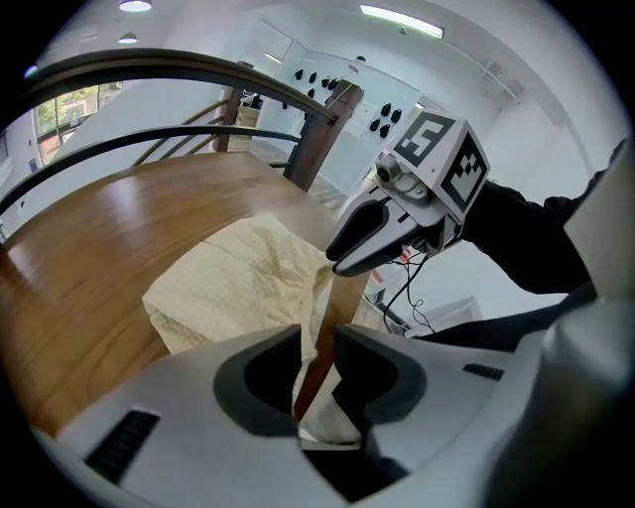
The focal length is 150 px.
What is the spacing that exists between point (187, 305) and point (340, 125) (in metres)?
1.273

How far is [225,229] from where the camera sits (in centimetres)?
22.1

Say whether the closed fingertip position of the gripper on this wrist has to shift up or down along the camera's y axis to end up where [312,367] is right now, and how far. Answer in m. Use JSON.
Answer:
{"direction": "down", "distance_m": 0.101}

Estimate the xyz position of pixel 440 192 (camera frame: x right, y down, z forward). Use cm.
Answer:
(9.7, -4.7, 9.4)

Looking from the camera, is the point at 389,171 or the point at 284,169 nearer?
the point at 389,171

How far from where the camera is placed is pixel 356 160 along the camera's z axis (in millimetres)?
2511

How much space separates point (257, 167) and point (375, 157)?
2.729m

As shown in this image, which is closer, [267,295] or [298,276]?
[267,295]

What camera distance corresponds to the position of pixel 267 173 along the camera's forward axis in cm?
42.4

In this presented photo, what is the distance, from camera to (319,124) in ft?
2.567

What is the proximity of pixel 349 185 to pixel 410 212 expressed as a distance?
301.7 cm

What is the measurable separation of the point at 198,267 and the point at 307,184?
4.031 ft

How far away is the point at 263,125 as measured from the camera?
2605 mm

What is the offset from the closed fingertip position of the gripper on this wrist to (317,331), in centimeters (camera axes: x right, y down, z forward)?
(-0.6, 6.0, 8.9)

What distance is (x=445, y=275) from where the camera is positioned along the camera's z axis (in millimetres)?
1110

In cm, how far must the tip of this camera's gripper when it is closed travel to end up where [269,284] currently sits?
12.3

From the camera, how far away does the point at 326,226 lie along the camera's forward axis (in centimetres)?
38.5

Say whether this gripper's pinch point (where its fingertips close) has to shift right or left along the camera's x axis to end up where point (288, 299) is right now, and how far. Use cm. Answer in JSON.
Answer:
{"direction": "left", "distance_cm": 4.9}

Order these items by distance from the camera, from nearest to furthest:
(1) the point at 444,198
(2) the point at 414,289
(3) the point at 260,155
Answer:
(1) the point at 444,198 < (2) the point at 414,289 < (3) the point at 260,155

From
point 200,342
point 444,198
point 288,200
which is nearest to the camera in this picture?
point 444,198

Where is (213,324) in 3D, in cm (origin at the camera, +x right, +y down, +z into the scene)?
(-11.6, 8.2, 13.9)

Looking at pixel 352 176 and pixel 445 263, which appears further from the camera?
pixel 352 176

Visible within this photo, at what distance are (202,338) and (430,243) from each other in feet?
0.895

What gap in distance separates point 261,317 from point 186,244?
16.1 cm

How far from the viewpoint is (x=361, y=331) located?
94mm

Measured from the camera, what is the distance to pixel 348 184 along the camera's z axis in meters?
2.786

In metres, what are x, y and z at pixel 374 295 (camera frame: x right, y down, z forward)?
(0.588, 0.434, 1.435)
